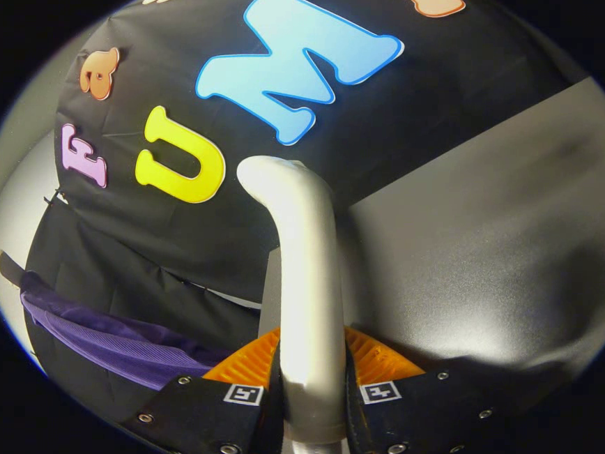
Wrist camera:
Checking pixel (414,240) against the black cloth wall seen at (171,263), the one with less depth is pixel (414,240).
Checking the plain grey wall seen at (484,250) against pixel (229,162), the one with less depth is the plain grey wall seen at (484,250).
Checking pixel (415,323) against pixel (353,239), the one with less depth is pixel (415,323).
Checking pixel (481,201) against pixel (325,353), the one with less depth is pixel (325,353).
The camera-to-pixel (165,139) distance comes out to 48 centimetres.
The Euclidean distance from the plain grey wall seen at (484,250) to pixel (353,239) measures 12 centimetres.
